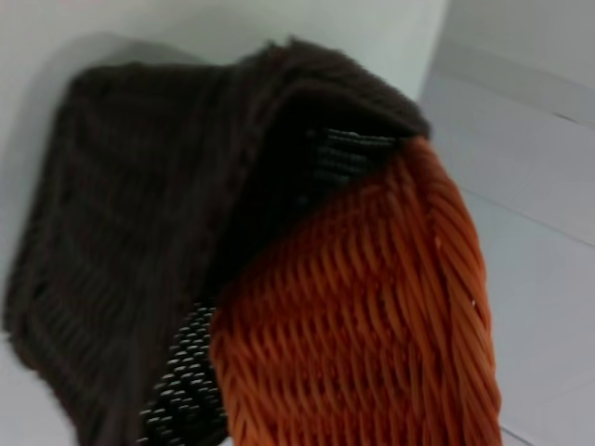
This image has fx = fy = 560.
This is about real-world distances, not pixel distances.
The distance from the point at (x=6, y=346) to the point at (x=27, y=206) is 72 millimetres.
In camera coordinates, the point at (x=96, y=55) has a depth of 237 millimetres.
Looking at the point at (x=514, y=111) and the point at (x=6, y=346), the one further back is the point at (x=514, y=111).
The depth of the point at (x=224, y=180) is 183 millimetres.
